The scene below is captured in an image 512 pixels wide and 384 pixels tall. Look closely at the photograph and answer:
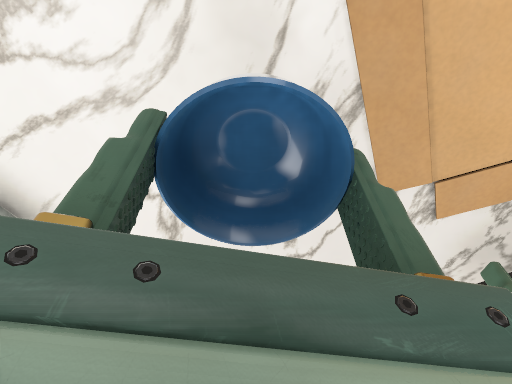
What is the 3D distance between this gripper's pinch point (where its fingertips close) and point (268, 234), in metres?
0.041

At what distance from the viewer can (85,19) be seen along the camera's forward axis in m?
0.241

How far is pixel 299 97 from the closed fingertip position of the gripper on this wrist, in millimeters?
32

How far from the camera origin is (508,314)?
7.0cm

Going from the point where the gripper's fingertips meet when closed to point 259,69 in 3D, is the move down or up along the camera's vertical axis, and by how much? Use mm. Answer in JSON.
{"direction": "up", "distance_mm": 78}

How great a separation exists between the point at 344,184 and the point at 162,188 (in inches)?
2.94

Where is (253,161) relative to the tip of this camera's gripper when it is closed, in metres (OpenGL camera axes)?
(0.000, -0.005, -0.011)

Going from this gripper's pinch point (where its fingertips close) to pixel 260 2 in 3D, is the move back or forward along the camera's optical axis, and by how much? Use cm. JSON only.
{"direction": "forward", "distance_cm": 8.5}

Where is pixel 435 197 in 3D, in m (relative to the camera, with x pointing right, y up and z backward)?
(0.183, -0.006, -0.336)

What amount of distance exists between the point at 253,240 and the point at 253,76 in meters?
0.077

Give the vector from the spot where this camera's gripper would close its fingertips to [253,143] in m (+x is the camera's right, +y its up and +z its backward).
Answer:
(0.000, 0.003, -0.005)

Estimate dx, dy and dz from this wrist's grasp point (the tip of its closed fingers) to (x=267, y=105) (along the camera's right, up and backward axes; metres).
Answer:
(0.006, 0.018, 0.007)

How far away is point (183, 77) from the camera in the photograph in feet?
0.875

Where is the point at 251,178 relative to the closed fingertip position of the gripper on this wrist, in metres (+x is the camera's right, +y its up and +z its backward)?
(-0.001, -0.013, -0.016)

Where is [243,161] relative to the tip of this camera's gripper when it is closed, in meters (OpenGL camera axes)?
(-0.005, -0.005, -0.011)

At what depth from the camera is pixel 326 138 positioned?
14.3 cm

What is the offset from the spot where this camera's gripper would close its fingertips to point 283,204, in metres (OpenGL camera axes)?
(0.015, -0.026, -0.013)

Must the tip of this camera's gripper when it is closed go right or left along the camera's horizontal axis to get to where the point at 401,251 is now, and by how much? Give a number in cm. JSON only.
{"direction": "right", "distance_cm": 4.5}

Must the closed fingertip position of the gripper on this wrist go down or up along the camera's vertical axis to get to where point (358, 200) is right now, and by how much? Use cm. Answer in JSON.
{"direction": "down", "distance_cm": 2.3}

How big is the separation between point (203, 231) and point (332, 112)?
76 millimetres
